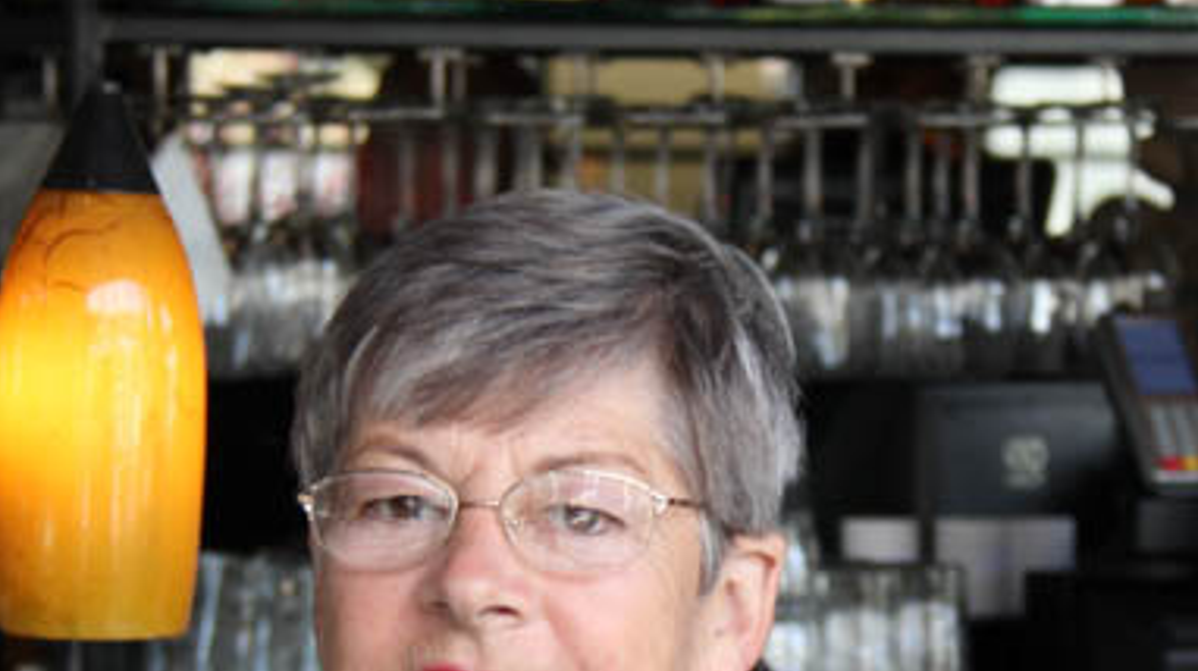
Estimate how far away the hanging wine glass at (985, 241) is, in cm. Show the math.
Opposite edges: (980, 142), (980, 375)
True span ≈ 27.2 cm
Apparent span = 375 − 142 = 233 px
Focal length ≈ 3490 px
Depth = focal length × true span ÷ apparent span = 3490 × 27.2 ÷ 233 = 407.4 cm
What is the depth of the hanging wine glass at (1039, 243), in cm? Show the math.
Opposite edges: (1033, 114), (1046, 370)
True span ≈ 30.2 cm
Apparent span = √((1046 − 1033)² + (370 − 114)²) = 256 px
Depth = focal length × true span ÷ apparent span = 3490 × 30.2 ÷ 256 = 411.7 cm
